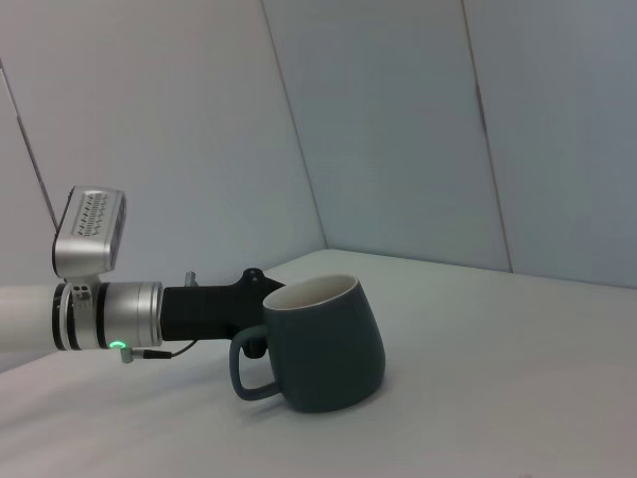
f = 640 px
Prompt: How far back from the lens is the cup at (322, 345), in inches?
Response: It's about 19.5 inches away.

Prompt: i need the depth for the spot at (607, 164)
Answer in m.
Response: Somewhere near 0.563 metres.

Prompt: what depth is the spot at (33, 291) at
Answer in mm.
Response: About 553 millimetres from the camera.

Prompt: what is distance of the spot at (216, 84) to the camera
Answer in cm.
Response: 94.9 centimetres from the camera.

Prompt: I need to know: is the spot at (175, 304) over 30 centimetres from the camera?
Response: Yes.

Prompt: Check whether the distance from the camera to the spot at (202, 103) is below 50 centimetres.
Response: No.

